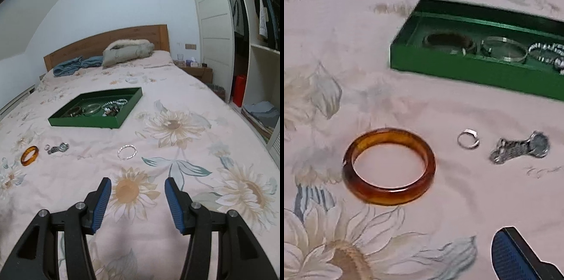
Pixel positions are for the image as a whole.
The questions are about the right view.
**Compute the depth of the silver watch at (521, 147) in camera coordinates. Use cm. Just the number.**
28.5

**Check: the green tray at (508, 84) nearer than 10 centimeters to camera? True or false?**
false

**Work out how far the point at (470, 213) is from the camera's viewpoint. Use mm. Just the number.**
229

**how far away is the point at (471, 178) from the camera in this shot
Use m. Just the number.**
0.255

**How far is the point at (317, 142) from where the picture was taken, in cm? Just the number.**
26.4

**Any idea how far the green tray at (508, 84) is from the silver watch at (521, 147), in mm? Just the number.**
97

